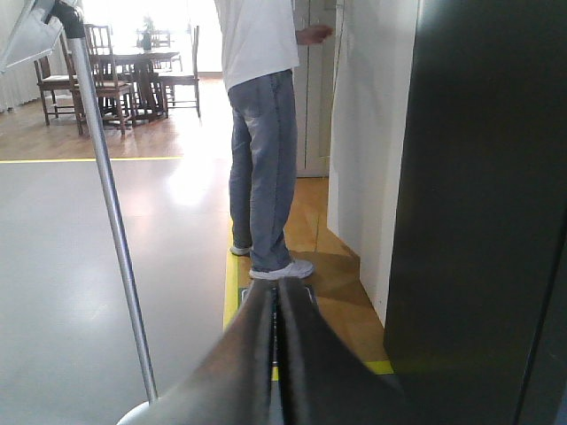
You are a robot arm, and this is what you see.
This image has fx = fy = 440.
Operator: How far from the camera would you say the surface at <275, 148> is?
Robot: 1.584 m
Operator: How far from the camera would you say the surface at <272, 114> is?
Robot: 1.538 m
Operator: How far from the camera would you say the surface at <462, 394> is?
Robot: 0.915 m
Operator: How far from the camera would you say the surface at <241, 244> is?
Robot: 2.042 m
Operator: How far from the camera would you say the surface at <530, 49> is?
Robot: 0.667 m
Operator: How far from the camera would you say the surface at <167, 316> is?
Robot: 1.670 m
